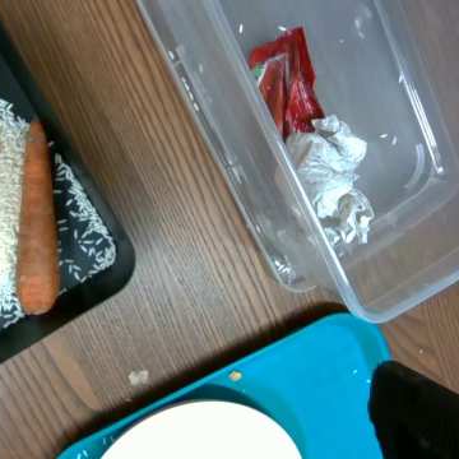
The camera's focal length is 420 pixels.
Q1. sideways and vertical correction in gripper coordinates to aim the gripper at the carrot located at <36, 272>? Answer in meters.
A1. 0.088 m to the left, 0.067 m down

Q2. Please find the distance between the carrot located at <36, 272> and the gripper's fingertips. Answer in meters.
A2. About 0.190 m

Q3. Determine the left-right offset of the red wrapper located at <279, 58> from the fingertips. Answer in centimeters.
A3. 7.3 cm to the right

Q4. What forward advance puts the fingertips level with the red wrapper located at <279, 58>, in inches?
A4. About 9.6 in

